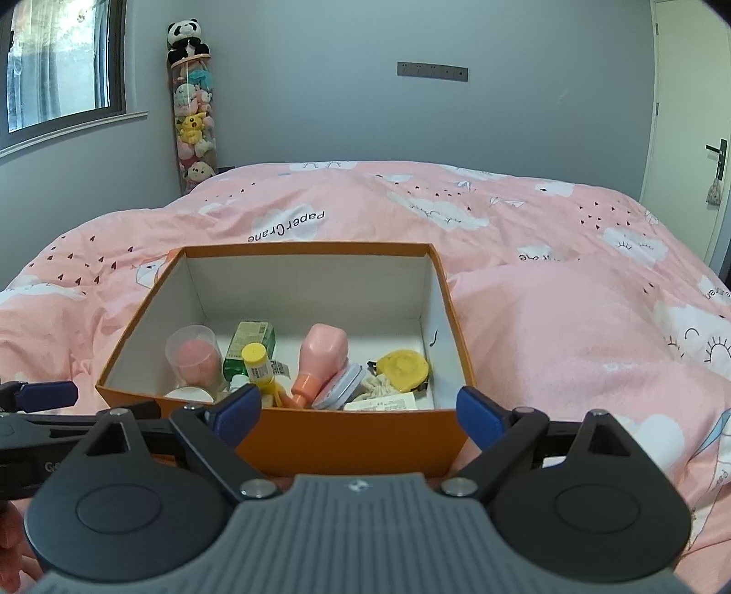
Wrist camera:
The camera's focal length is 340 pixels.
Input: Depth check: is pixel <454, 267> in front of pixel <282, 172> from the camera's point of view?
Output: yes
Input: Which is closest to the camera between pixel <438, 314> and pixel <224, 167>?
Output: pixel <438, 314>
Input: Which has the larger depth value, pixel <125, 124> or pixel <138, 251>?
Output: pixel <125, 124>
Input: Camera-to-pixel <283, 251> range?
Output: ~0.382 m
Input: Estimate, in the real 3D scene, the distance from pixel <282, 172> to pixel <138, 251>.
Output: ~0.712 m
